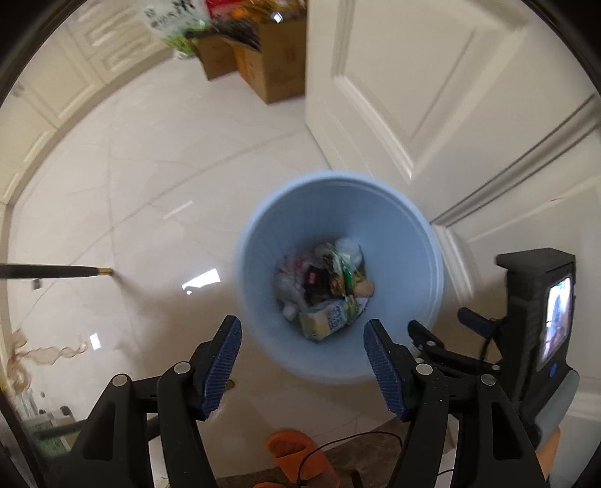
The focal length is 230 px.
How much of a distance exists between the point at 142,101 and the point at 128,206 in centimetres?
59.3

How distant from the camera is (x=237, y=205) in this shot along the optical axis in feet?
1.957

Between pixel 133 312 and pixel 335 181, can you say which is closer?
pixel 335 181

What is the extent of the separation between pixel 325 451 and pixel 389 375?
1.824 feet

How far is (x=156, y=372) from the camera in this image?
50.4 centimetres

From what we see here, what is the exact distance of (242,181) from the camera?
0.611 metres

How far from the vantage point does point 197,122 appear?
668 mm

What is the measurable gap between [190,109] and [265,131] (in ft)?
1.138

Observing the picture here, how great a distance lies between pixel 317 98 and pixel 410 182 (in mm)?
332

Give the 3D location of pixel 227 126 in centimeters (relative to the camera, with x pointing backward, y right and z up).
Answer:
(-65.8, -23.8, 44.4)

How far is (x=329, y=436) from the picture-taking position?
1.534ft

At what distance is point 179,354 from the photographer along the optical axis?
0.516 meters

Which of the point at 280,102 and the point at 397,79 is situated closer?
the point at 397,79

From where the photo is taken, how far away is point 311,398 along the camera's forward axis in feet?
1.606

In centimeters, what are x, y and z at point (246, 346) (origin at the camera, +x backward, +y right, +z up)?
(-52.0, -12.7, -18.5)

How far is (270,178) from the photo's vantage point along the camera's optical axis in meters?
0.612

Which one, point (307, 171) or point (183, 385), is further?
point (307, 171)

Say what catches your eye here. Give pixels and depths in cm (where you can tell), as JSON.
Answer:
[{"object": "white door", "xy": [432, 75]}, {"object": "pale floor", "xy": [150, 188], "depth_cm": 61.5}, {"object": "trash", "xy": [325, 285], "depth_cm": 45.8}]
